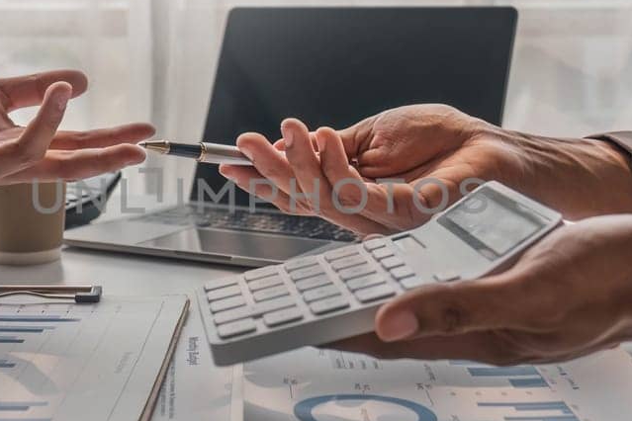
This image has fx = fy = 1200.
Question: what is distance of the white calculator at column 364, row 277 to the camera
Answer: Roughly 19 inches.

